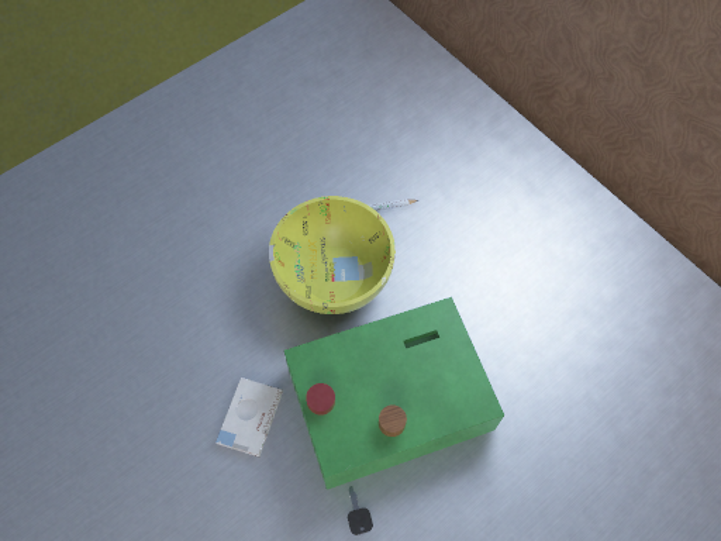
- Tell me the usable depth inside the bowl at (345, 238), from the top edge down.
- 2.3 in
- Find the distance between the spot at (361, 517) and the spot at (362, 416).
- 4.0 in
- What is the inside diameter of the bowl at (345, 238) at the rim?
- 5.0 in
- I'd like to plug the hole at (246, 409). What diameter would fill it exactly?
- 0.9 in
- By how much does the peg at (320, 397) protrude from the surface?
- 0.5 in
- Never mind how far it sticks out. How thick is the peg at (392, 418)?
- 1.0 in
